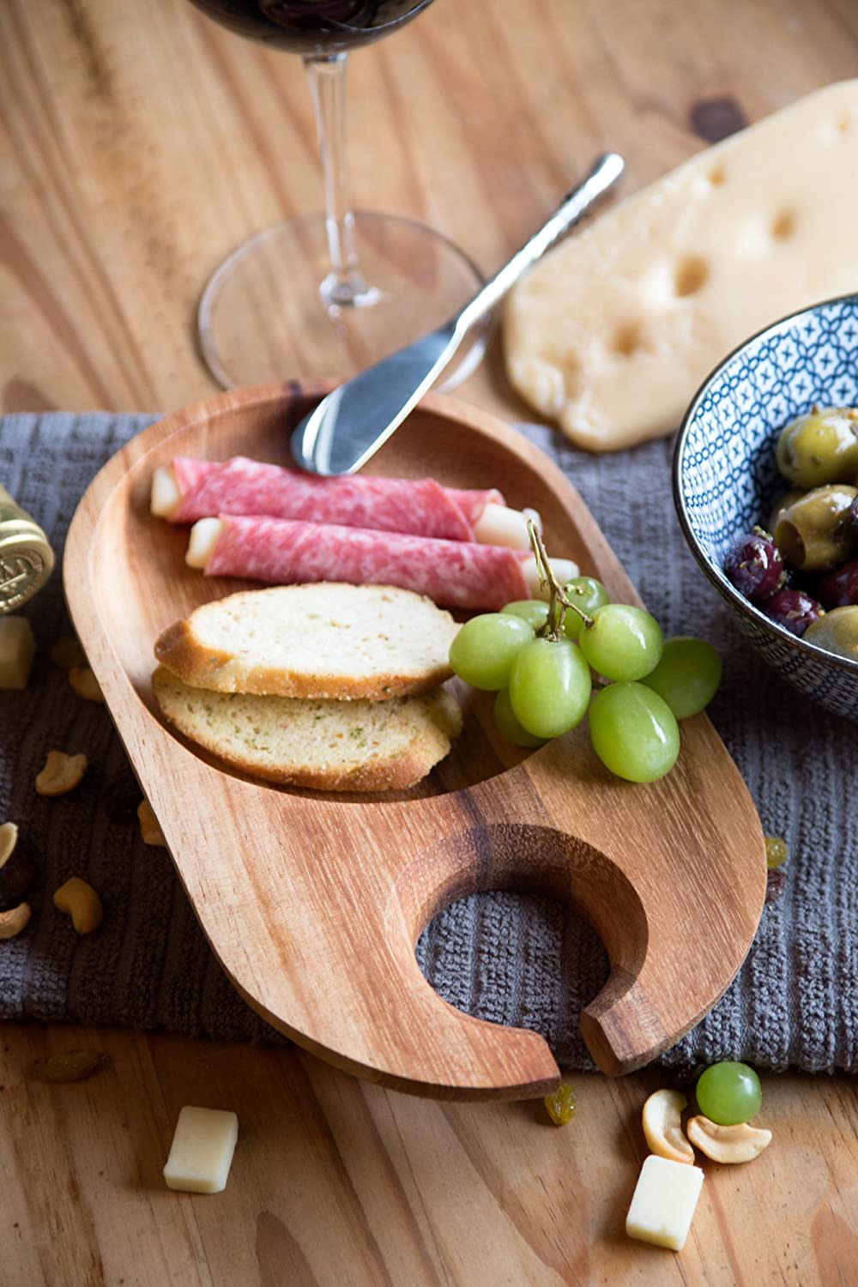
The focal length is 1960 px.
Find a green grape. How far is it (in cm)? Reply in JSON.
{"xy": [549, 687], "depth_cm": 48.4}
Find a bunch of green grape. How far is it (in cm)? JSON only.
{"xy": [571, 664], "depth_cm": 48.8}
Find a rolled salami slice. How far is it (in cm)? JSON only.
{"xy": [317, 497], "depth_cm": 56.3}
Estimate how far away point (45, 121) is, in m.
0.710
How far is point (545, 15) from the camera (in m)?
0.740
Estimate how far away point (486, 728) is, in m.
0.525
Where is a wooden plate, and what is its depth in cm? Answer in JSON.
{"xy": [430, 842], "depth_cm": 48.2}
